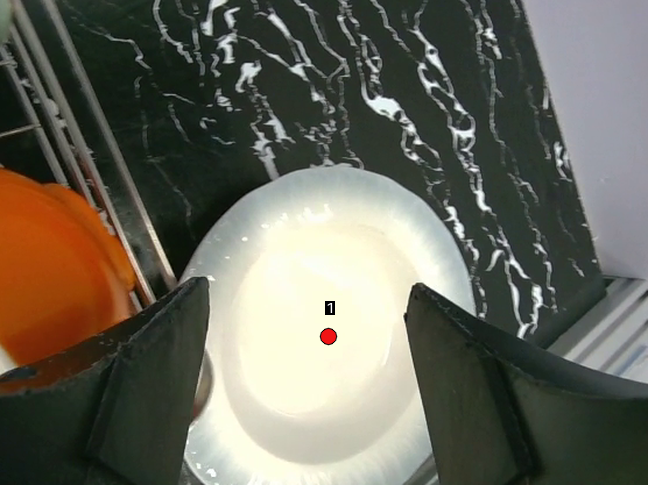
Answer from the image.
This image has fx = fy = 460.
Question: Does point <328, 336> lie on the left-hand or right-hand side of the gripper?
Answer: right

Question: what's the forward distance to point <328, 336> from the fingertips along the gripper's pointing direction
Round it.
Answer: roughly 6 centimeters

